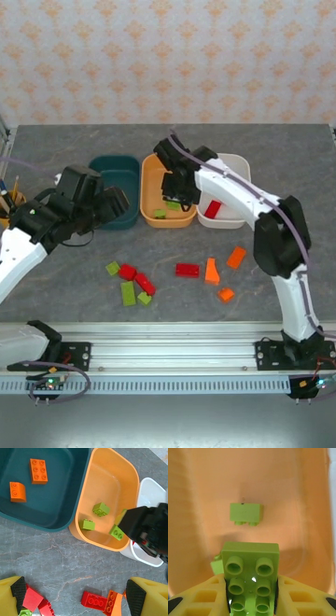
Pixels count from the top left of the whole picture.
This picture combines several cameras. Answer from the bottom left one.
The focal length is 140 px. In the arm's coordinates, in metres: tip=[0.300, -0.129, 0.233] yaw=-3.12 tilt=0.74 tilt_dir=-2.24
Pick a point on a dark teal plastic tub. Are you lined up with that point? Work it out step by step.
Dark teal plastic tub: pixel (62, 490)
Where the gripper would land if lowered vertically: (23, 558)
Gap right in the picture ≈ 0.086 m
Gap up in the picture ≈ 0.162 m
Picture right, in the arm's axes = (cos(yaw), sin(yaw)) = (cos(-3.12), sin(-3.12)) = (-1.000, -0.022)
Picture up, in the arm's axes = (-sin(yaw), cos(yaw)) = (0.022, -1.000)
Move = gap right × picture right + gap up × picture up = 0.086 × (-1.000, -0.022) + 0.162 × (0.022, -1.000) = (-0.082, -0.164) m
New position = tip + move = (0.300, -0.129) + (-0.082, -0.164) = (0.218, -0.293) m
Distance to move = √((-0.082)² + (-0.164)²) = 0.183 m
Lined up (within 0.02 m)? 0.183 ≥ 0.02, so no
